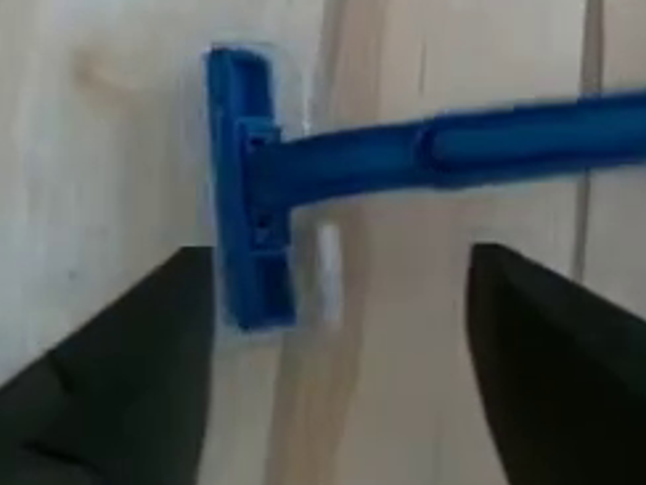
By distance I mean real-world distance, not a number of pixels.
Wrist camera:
[request] Can you measure point column 345, row 443 to point column 552, row 160? Don't use digits.
[reply] five centimetres
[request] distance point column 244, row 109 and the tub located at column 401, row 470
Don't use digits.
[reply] not in view
[request] At what distance from the camera does point column 170, row 88 appear? Don't use digits.
[reply] thirteen centimetres
[request] Where in the image can you see the slim blue plastic razor?
[reply] column 546, row 147
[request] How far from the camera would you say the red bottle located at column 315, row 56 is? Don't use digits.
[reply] not in view
